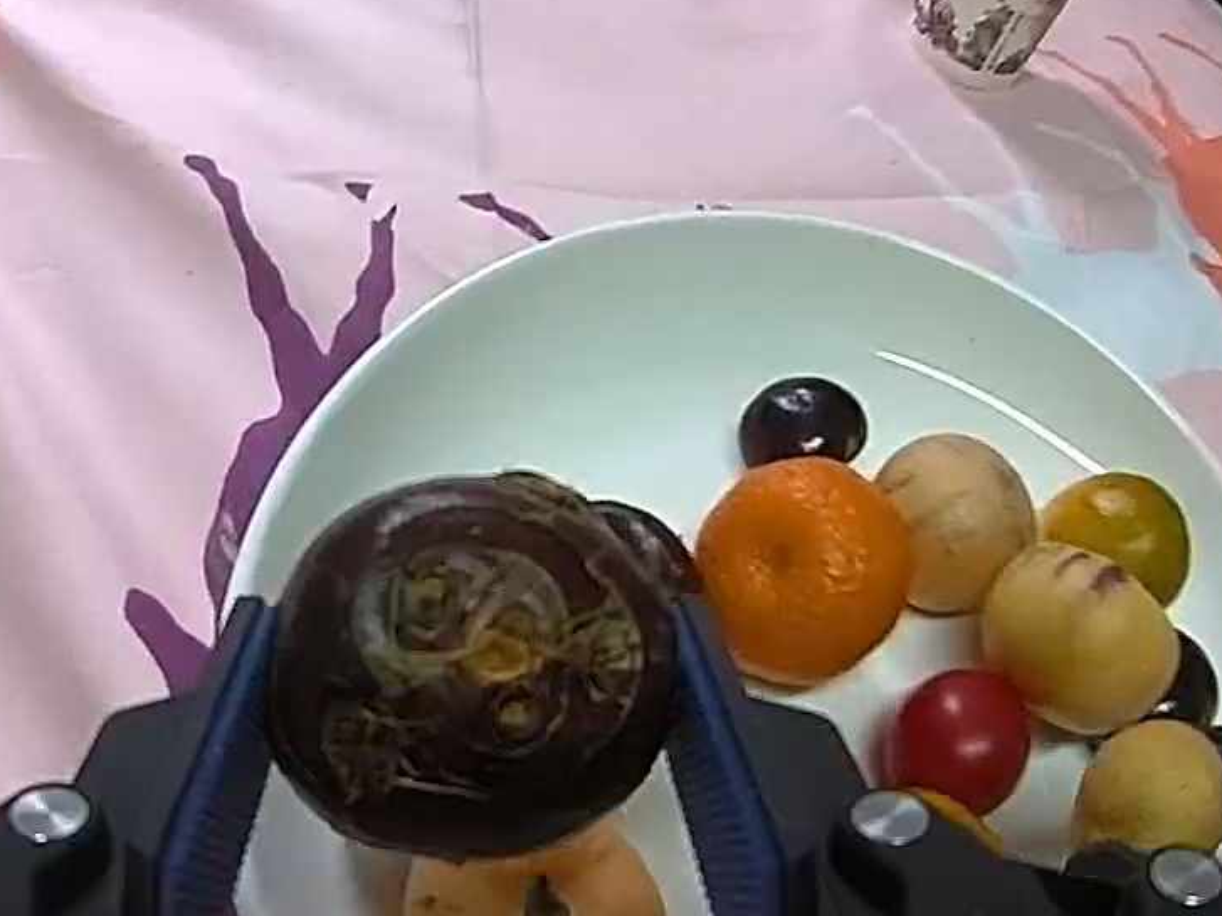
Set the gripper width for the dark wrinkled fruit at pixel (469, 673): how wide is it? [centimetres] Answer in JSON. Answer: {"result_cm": 4.3}
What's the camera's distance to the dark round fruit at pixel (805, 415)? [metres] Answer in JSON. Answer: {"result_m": 0.233}
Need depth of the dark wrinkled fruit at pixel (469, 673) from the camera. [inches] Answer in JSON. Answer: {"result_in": 3.9}
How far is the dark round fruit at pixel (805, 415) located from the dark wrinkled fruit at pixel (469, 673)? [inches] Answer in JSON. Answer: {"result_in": 6.2}
